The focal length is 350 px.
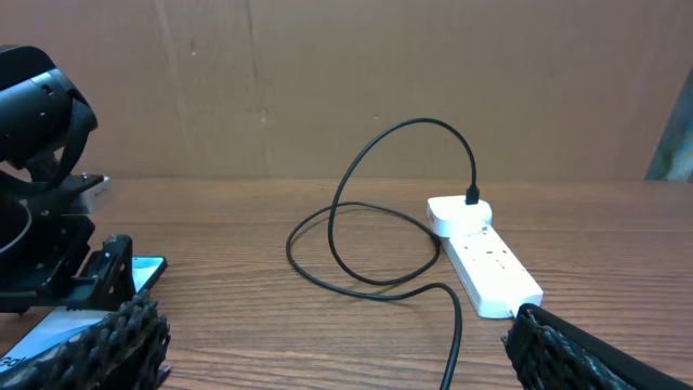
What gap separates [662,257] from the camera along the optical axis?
40.3 centimetres

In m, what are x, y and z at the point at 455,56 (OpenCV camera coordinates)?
(0.168, -0.206, 0.527)

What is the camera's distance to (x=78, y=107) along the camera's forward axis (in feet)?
0.81

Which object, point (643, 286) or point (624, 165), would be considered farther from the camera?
point (624, 165)

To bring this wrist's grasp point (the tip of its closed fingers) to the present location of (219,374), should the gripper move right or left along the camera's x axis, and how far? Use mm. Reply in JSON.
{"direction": "left", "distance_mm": 101}

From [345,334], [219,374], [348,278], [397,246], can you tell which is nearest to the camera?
[219,374]

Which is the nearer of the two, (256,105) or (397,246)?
(397,246)

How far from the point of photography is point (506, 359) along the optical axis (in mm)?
291

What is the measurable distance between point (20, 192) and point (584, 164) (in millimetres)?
727

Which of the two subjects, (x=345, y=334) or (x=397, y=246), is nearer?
(x=345, y=334)

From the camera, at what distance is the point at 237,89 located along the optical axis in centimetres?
57.3

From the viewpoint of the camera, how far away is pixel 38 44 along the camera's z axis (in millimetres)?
565

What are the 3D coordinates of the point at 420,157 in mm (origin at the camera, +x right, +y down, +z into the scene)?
(132, -61, 603)

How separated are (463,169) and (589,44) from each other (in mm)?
251

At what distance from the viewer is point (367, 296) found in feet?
1.18

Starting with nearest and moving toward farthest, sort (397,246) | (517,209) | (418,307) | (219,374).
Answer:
(219,374)
(418,307)
(397,246)
(517,209)

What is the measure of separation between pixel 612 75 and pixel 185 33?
2.137 ft

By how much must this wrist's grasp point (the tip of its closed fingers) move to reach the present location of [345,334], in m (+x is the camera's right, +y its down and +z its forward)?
(0.002, 0.093, 0.223)

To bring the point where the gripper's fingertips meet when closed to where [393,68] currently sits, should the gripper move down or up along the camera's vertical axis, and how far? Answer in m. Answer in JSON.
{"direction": "up", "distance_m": 0.227}

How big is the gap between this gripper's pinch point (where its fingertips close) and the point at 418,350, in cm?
23.8

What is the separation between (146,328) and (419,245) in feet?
1.26

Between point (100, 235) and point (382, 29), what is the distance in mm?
497

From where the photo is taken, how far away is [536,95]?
54.3 cm

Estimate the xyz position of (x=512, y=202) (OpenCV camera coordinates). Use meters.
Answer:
(0.258, 0.013, 0.534)

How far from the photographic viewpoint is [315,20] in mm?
519

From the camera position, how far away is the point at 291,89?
56.7cm

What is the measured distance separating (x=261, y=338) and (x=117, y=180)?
50.8cm
